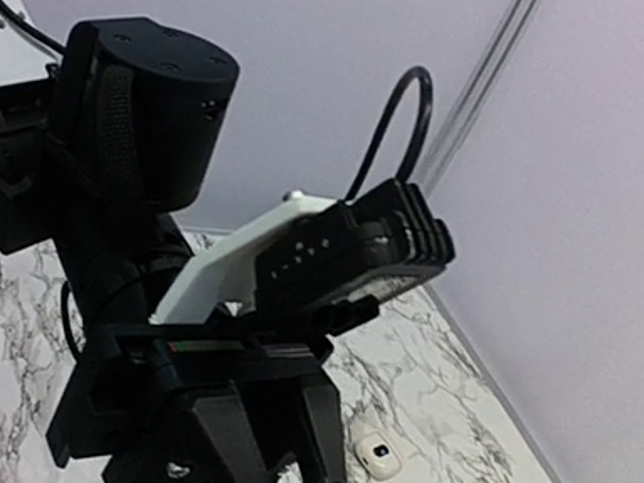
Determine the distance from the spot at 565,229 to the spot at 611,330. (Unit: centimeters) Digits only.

15.7

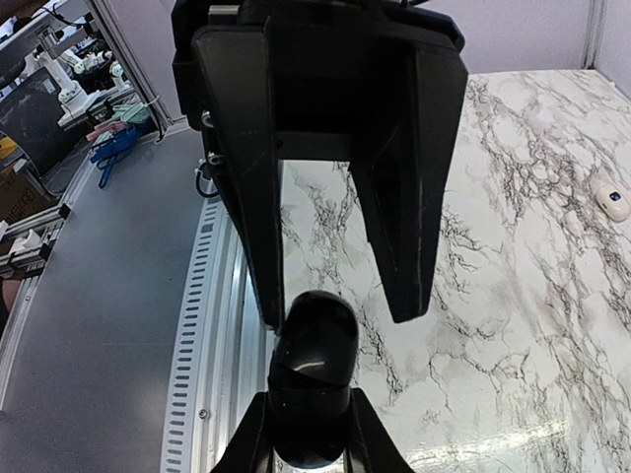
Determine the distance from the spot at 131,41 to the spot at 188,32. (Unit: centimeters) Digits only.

65.2

